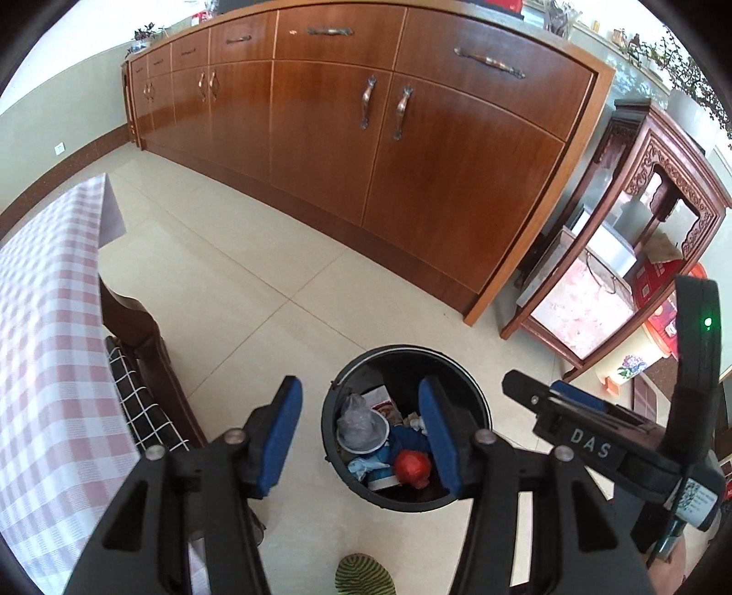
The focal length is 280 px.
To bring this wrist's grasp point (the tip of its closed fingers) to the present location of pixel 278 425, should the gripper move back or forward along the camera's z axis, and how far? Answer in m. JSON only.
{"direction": "back", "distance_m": 0.044}

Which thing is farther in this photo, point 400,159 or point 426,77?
point 400,159

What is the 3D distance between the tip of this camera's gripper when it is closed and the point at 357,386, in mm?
339

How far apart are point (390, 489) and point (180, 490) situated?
44.5cm

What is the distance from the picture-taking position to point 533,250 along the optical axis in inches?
33.39

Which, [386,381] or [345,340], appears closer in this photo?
[386,381]

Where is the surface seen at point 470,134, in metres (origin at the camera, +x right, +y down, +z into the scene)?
(0.229, -0.357, 0.448)

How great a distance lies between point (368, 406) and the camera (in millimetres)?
471

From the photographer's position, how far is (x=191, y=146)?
0.982m

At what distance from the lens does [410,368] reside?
0.450 m

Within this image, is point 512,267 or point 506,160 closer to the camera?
point 506,160

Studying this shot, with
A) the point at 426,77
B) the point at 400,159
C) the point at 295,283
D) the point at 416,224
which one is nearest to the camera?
the point at 426,77

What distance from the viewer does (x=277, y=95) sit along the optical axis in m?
0.608

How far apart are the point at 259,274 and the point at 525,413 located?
84.6 centimetres

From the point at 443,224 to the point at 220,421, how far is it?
2.239 ft

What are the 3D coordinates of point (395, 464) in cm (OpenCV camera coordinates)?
(6.1, 24.5, 39.9)

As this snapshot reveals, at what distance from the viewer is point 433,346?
2.339 ft

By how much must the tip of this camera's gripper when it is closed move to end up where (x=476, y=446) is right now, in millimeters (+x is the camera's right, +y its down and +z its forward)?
(36, 6, -58)

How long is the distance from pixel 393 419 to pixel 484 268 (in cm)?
42.1

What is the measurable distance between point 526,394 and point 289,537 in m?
0.519

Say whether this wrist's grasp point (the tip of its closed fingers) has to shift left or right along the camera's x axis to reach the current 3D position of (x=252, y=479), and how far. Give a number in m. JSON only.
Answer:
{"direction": "left", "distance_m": 0.029}

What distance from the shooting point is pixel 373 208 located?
72.1cm

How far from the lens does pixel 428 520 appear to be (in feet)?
1.482

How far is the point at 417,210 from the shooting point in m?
0.649

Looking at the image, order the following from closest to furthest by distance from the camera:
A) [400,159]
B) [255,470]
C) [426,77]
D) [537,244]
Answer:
[255,470]
[426,77]
[400,159]
[537,244]

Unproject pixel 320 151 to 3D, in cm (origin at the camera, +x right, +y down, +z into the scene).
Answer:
(-10.4, -44.4, 68.1)

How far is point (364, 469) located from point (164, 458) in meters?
0.397
